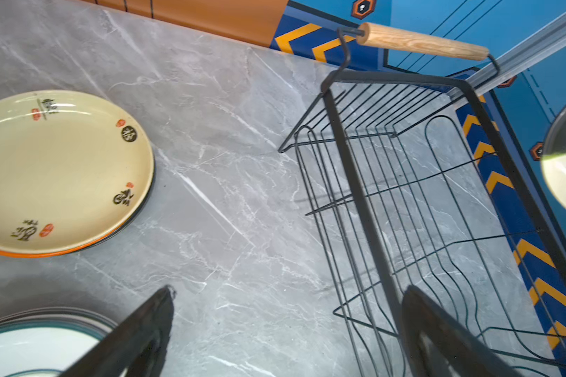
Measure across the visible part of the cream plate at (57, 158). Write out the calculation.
Physical span: about 15.6 cm
Edge pixels: (56, 90), (56, 254)
Span in pixels = 254 - 90 = 164 px
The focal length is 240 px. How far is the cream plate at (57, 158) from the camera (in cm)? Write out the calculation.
Distance from the camera = focal length * physical span / span in pixels = 240 * 15.6 / 164 = 22.8 cm
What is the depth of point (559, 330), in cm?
51.9
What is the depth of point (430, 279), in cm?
41.2
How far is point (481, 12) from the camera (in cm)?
47.0
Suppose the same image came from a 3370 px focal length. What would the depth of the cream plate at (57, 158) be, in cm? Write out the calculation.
Distance from the camera = focal length * physical span / span in pixels = 3370 * 15.6 / 164 = 320.6 cm
